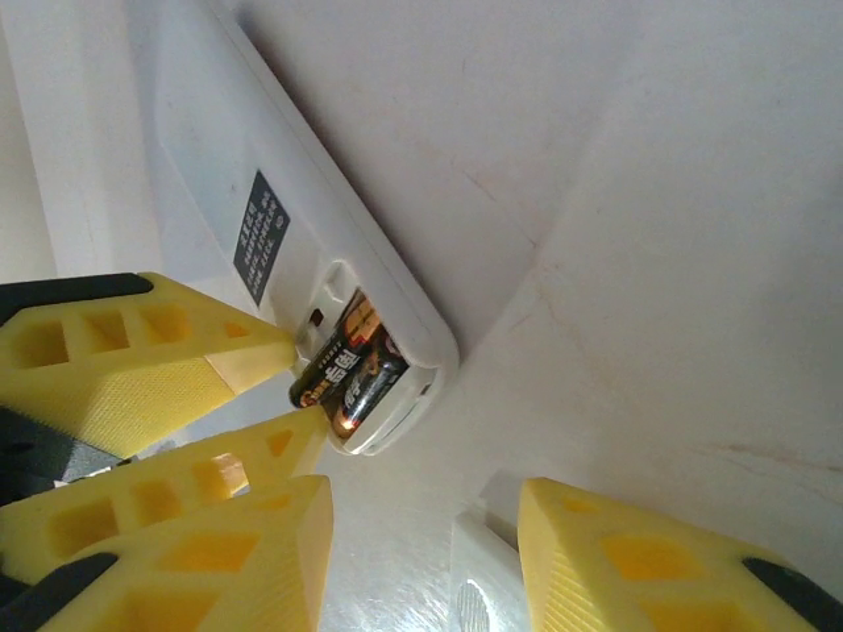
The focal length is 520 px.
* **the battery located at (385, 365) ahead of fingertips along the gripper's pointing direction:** 0.026 m
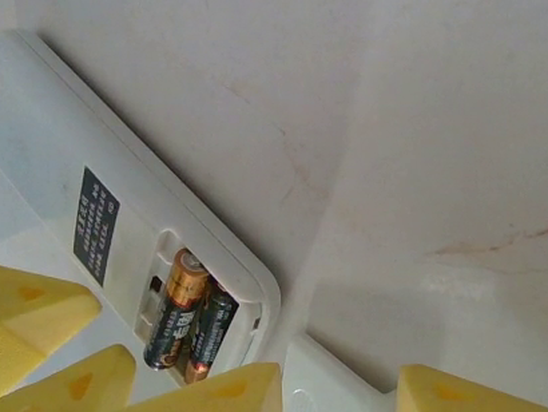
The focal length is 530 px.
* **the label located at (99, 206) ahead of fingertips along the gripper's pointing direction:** 0.064 m
